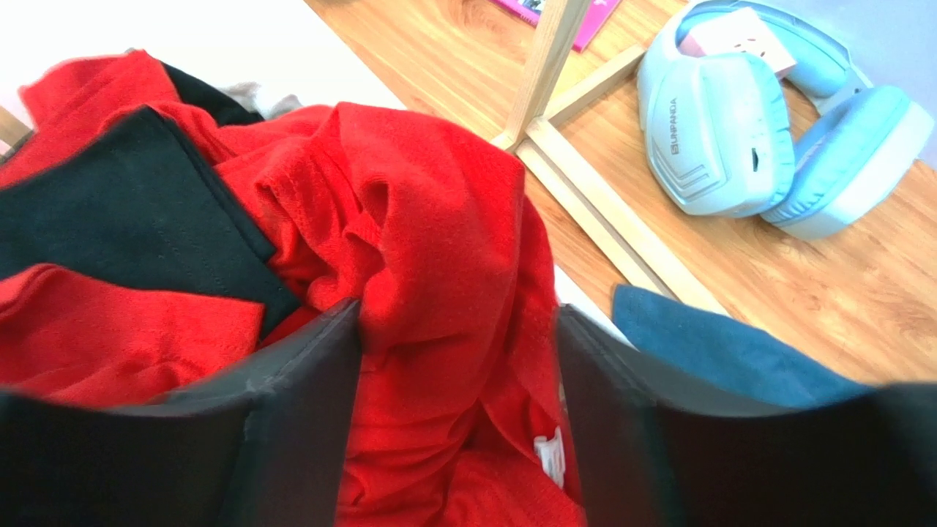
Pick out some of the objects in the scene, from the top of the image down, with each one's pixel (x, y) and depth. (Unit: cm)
pale pink box: [742, 31]; 34.5 cm
black folded cloth: [225, 110]; 21.5 cm
wooden frame: [530, 132]; 32.4 cm
light blue headphones: [719, 141]; 29.2 cm
black folded cloth: [140, 207]; 17.0 cm
red cloth garment: [66, 336]; 13.8 cm
blue cloth: [733, 356]; 28.4 cm
red cloth garment: [458, 419]; 18.0 cm

